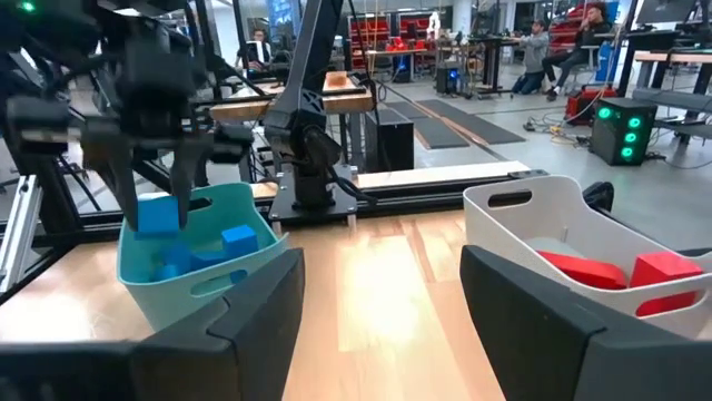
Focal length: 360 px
**Question:** If an object at the centre and the blue block at <240, 245> were listed from left to right, would the blue block at <240, 245> be listed after or before the centre object?
**Answer:** before

**Question:** Would you be wrong to say the blue block at <240, 245> is in neither the centre nor the left of the picture?
**Answer:** yes

**Question:** Is a left pan the correct fix for the teal bin at <169, 299> being off-centre?
**Answer:** yes

